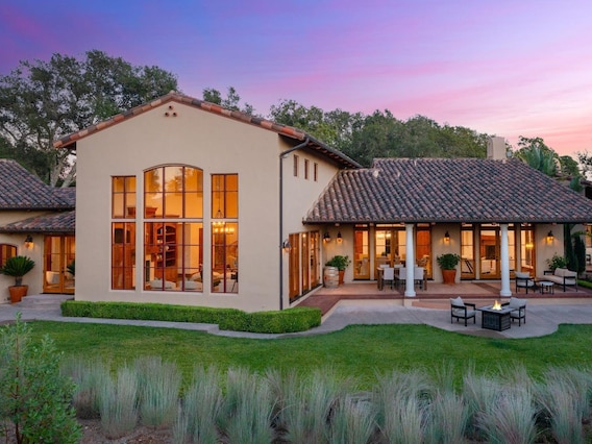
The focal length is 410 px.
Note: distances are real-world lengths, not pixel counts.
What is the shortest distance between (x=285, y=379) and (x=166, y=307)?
766 centimetres

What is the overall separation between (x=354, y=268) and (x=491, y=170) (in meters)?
8.14

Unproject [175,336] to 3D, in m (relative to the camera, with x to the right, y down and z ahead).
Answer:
(-3.23, 3.07, 11.03)

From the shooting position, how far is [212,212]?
13217 mm

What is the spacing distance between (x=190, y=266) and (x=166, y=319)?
1823 millimetres

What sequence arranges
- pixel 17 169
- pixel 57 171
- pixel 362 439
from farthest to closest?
pixel 57 171
pixel 17 169
pixel 362 439

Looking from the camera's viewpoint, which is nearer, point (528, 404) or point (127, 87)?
point (528, 404)

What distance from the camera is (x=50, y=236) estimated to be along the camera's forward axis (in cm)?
1685

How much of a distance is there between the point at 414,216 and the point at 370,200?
2515 millimetres

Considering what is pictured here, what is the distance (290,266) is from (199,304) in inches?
124

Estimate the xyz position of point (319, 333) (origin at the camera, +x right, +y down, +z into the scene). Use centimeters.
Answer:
(66, 308, 1127)

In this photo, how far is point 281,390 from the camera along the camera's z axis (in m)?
5.78

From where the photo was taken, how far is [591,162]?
1804cm

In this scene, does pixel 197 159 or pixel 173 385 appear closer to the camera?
pixel 173 385

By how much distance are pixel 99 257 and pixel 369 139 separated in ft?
96.1

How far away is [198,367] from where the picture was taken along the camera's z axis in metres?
7.89

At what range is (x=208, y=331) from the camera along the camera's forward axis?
11.5 m

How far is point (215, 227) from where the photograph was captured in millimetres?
13190

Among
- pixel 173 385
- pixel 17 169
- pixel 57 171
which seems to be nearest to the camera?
pixel 173 385

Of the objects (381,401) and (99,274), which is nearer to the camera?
(381,401)

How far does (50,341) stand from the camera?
4284 mm

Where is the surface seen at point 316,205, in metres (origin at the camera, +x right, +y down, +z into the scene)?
(0.85, -0.67, 16.75)

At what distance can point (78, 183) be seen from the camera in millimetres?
14095
